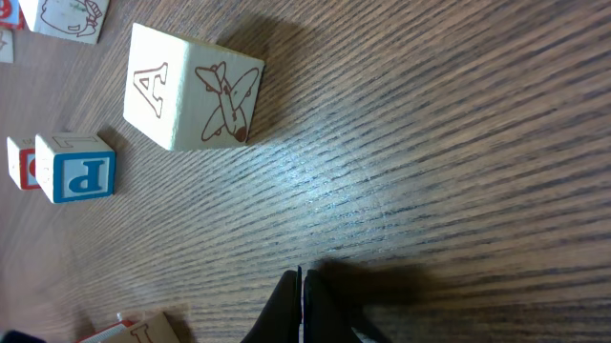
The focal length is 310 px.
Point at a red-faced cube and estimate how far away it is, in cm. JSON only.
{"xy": [22, 162], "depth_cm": 19.8}
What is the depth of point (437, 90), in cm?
7.0
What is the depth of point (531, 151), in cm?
6.0
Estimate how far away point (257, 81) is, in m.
0.100
